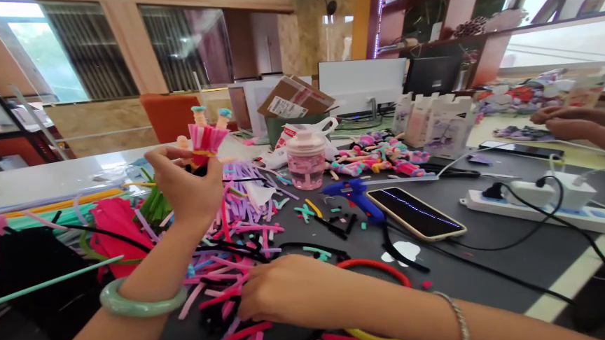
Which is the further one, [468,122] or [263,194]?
[468,122]

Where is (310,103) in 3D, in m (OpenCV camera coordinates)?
(0.024, -0.303, 0.735)

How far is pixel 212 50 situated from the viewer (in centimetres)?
403.6

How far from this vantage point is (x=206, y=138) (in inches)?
10.47

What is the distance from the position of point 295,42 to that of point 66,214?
131.33 inches

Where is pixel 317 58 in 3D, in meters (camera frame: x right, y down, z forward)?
(0.177, -1.883, 2.702)

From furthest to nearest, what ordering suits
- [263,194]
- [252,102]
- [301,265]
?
[252,102] > [263,194] > [301,265]

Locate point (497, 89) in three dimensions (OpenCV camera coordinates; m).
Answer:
(1.142, -0.642, 1.423)

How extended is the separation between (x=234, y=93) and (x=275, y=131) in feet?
1.734

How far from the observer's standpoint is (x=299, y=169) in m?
0.502

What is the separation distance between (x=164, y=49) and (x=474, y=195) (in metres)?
3.075

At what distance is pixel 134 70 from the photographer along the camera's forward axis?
79.80 inches

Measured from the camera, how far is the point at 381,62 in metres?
1.203

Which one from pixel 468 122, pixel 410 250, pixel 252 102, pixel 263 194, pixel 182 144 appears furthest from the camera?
pixel 252 102

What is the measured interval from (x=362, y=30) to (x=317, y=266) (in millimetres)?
2748

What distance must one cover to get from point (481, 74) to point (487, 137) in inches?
45.78

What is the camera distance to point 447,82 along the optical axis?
1.705 metres

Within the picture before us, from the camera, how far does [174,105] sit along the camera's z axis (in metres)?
1.106

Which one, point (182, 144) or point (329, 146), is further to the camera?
point (329, 146)

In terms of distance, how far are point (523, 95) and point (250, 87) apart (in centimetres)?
163.2

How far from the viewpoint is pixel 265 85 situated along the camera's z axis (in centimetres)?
92.8

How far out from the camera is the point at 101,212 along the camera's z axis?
401 mm

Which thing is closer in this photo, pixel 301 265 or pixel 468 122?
pixel 301 265
